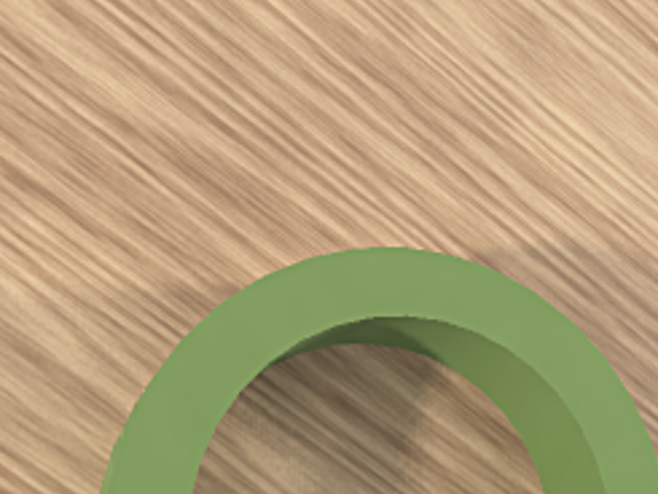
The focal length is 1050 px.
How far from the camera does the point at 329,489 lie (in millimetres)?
196

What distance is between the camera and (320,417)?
0.654ft

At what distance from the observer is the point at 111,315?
195 millimetres

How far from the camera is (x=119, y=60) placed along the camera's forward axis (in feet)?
0.687

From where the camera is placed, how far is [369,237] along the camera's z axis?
213mm

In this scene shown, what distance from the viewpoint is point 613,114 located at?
238 mm

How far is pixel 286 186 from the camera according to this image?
0.211m

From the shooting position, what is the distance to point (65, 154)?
201mm
